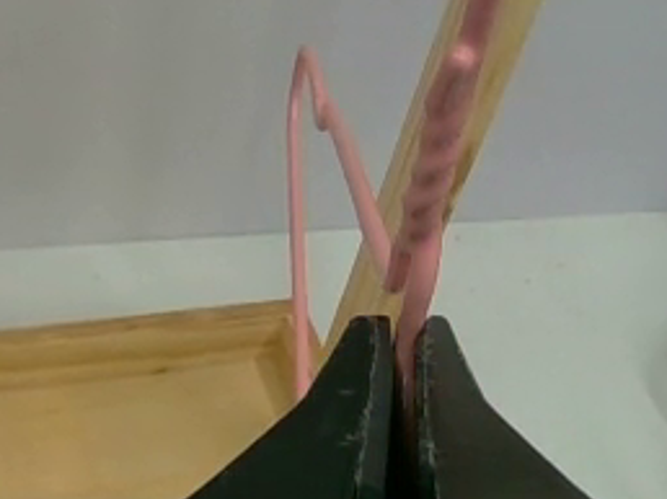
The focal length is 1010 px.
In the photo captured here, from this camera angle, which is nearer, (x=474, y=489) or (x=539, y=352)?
(x=474, y=489)

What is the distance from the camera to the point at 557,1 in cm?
80.5

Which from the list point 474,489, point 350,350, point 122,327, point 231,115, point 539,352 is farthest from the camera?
point 539,352

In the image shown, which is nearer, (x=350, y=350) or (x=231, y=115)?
(x=350, y=350)

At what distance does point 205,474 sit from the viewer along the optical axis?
66.9 centimetres

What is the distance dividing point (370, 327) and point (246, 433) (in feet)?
1.903

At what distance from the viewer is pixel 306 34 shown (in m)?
0.746

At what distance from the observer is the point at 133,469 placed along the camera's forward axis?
66.0 cm

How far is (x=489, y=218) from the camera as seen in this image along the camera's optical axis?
963mm

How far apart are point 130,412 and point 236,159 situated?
0.222 metres

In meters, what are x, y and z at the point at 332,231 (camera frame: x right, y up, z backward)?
(0.000, 0.016, -0.894)

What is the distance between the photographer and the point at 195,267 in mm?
823

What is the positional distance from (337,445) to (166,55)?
2.137 feet

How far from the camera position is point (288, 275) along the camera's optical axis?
842 millimetres

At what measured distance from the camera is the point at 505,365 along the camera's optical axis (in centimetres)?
82.3

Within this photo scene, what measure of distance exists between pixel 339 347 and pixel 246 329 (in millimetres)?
608

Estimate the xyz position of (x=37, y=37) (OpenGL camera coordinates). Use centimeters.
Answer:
(-19.5, 14.0, -67.4)

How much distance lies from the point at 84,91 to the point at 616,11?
17.32 inches

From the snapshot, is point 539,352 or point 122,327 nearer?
point 122,327

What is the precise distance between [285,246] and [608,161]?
33.3 centimetres

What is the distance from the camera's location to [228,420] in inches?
27.80

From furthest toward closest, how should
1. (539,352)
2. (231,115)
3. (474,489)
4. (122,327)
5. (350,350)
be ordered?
1. (539,352)
2. (231,115)
3. (122,327)
4. (350,350)
5. (474,489)

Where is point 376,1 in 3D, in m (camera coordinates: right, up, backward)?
(0.032, 0.185, -0.746)
